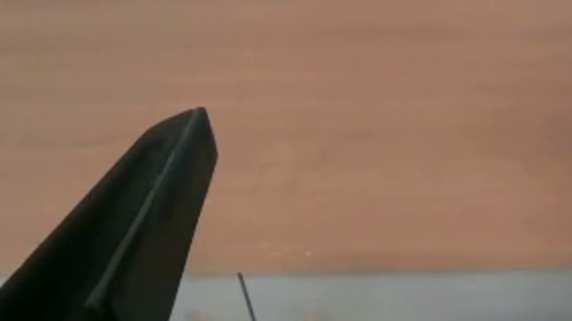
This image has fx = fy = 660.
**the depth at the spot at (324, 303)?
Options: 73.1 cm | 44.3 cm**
44.3 cm

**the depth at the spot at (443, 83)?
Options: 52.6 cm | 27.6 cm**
52.6 cm

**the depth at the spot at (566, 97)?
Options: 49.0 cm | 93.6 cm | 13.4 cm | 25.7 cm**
49.0 cm

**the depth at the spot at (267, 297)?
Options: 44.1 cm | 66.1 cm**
44.1 cm

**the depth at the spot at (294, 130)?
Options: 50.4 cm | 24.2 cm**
50.4 cm

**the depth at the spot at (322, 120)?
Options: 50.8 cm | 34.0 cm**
50.8 cm

